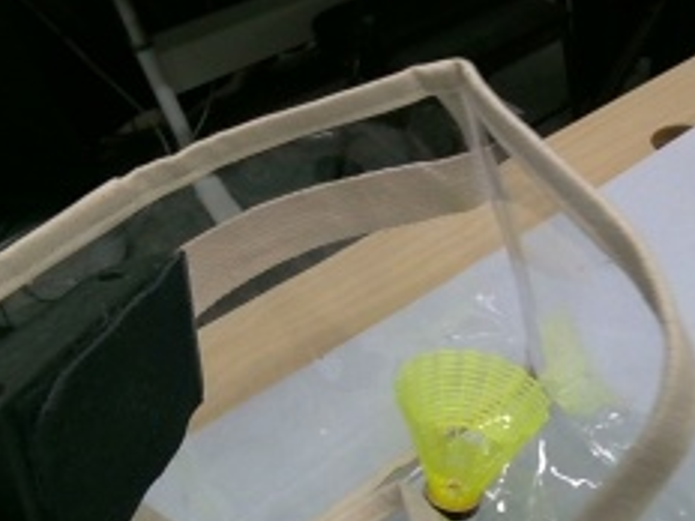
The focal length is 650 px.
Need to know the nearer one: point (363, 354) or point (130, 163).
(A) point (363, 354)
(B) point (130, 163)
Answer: (A) point (363, 354)
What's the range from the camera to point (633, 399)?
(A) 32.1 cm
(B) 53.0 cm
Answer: (A) 32.1 cm
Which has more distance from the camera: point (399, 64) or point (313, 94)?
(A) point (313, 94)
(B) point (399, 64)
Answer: (A) point (313, 94)
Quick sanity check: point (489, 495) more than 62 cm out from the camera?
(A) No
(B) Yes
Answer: (A) No
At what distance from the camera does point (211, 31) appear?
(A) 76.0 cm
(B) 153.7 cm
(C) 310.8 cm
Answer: (B) 153.7 cm
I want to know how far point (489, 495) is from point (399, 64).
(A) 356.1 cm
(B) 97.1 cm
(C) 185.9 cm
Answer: (B) 97.1 cm
